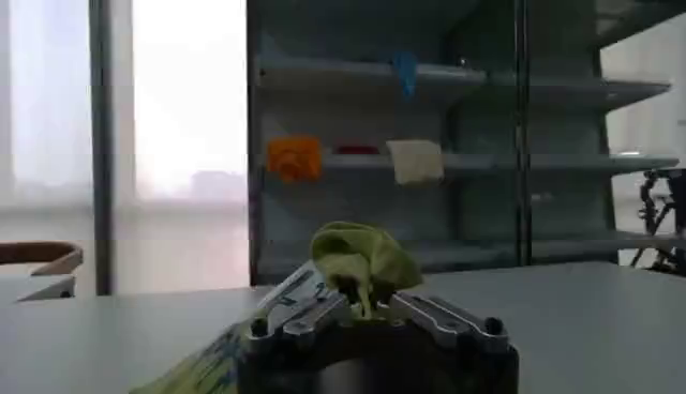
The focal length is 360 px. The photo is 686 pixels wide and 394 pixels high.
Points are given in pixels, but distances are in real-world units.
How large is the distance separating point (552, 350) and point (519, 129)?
42.14 inches

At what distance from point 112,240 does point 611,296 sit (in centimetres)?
183.2

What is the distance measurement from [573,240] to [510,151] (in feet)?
2.078

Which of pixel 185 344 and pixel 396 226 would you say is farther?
pixel 396 226

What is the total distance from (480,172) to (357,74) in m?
0.641

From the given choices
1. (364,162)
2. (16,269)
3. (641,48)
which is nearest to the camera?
(364,162)

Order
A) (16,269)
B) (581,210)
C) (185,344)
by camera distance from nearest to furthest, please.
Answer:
(185,344)
(16,269)
(581,210)

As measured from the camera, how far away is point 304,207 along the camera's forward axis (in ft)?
5.118

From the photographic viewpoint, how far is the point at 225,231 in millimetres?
1698

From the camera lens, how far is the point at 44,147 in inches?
61.90

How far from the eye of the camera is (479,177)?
148.0 centimetres

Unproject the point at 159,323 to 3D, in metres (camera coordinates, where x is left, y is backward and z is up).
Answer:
(0.242, -0.459, -0.160)

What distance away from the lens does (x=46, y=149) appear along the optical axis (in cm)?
157.5

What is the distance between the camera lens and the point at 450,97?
1566mm

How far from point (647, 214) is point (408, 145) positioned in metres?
1.624

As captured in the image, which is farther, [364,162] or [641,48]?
[641,48]

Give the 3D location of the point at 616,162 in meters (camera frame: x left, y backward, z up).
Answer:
(-1.197, -1.539, 0.172)

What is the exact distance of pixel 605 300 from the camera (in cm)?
53.0

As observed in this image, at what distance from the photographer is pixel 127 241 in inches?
64.06

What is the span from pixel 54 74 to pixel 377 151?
149.7 centimetres

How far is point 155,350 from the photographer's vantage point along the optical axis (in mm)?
380

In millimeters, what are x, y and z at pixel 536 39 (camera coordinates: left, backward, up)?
(-950, -1734, 803)

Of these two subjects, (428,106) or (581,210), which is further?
(581,210)
